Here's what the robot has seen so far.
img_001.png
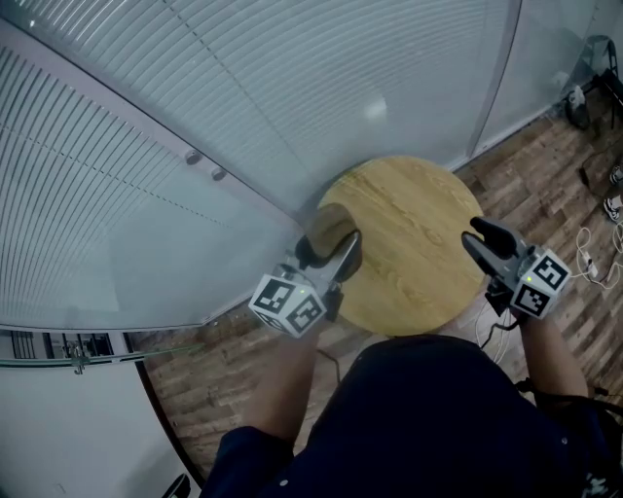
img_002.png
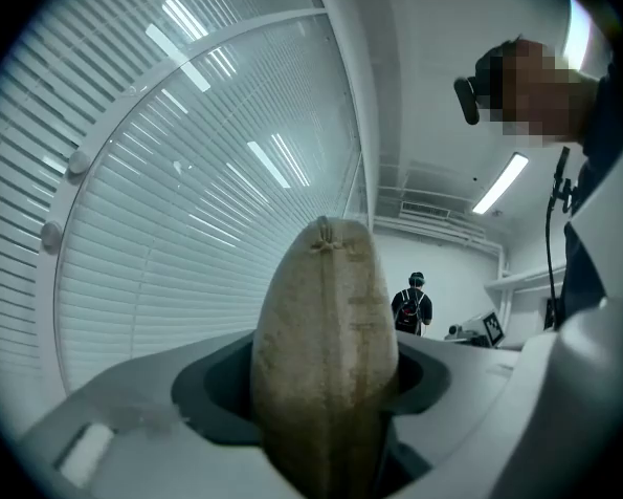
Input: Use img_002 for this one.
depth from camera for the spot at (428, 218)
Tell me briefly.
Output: Roughly 2.65 m.
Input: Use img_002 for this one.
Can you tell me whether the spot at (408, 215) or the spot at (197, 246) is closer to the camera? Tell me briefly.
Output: Should be the spot at (197, 246).
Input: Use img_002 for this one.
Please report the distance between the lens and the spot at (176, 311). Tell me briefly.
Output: Its depth is about 0.28 m.
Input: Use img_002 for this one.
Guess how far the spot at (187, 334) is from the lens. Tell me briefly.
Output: 0.31 m.
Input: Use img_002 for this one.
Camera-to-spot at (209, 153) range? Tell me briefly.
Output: Close to 0.28 m.
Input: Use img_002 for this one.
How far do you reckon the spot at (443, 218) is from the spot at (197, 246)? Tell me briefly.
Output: My estimate is 3.51 m.
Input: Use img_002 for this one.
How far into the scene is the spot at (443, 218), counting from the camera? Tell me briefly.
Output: About 2.45 m from the camera.
